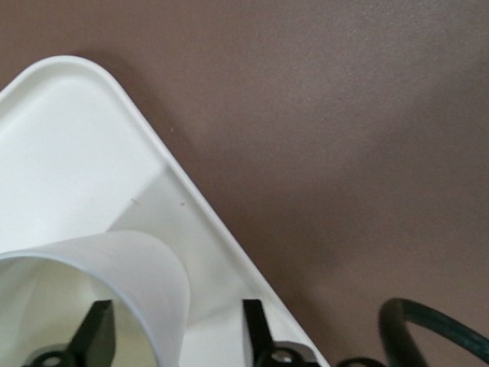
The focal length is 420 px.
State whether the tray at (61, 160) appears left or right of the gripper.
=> left
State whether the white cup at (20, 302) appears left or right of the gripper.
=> left
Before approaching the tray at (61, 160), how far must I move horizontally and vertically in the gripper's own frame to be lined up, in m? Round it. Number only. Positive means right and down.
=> [-0.06, -0.06]
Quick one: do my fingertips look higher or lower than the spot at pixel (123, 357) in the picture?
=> higher
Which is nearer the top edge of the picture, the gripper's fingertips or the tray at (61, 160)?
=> the tray at (61, 160)
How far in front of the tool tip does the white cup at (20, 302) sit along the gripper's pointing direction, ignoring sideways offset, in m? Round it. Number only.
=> 0.01
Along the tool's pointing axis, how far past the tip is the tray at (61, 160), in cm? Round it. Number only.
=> 5
